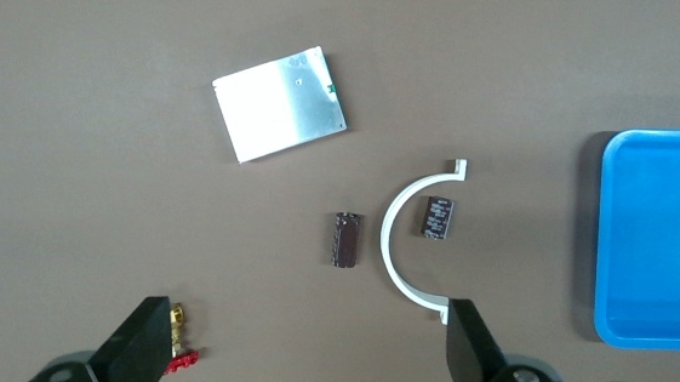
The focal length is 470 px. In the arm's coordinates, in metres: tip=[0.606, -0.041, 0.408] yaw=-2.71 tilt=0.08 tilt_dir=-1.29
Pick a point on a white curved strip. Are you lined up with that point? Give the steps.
White curved strip: pixel (435, 302)
Going straight down, the gripper lands at: (326, 195)
Gap right in the picture ≈ 0.129 m
Gap up in the picture ≈ -0.130 m
Picture right, in the arm's axes = (cos(yaw), sin(yaw)) = (cos(-2.71), sin(-2.71)) = (-0.908, -0.418)
Picture up, in the arm's axes = (-sin(yaw), cos(yaw)) = (0.418, -0.908)
Move = gap right * picture right + gap up * picture up = 0.129 * (-0.908, -0.418) + (-0.130) * (0.418, -0.908) = (-0.171, 0.064) m
Target = tip + move = (0.606, -0.041) + (-0.171, 0.064) = (0.435, 0.023) m
Length of the move = sqrt((-0.171)^2 + 0.064^2) = 0.183 m
Lined up (within 0.02 m)? 0.183 >= 0.02, so no
